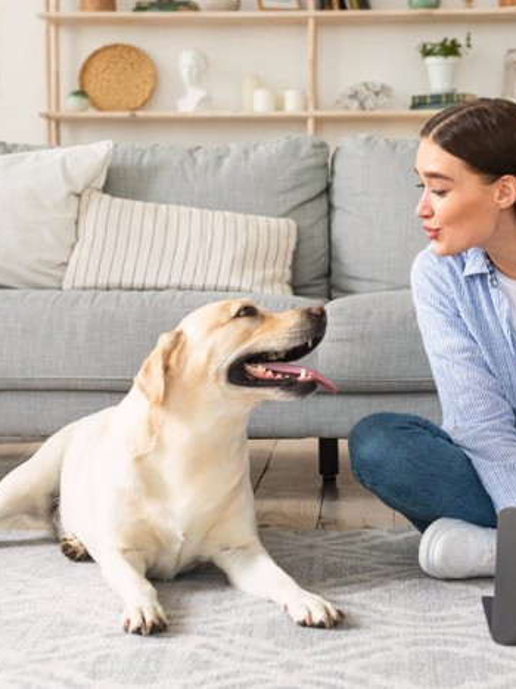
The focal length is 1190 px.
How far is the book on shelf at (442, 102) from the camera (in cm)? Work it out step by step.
Endpoints: (410, 103), (474, 98)
True size ≈ 27.5 cm
Apparent size = √((474 - 410)² + (103 - 98)²) = 64 px
Distance from the camera = focal length · true size / apparent size = 1190 · 27.5 / 64 = 511.3 cm
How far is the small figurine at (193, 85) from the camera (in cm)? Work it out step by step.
Endpoints: (194, 48), (191, 112)
True size ≈ 28.3 cm
Apparent size = √((194 - 191)² + (112 - 48)²) = 64 px
Distance from the camera = focal length · true size / apparent size = 1190 · 28.3 / 64 = 526.2 cm
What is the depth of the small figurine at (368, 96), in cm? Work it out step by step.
Endpoints: (338, 96), (394, 96)
True size ≈ 24.5 cm
Apparent size = 394 - 338 = 56 px
Distance from the camera = focal length · true size / apparent size = 1190 · 24.5 / 56 = 520.6 cm
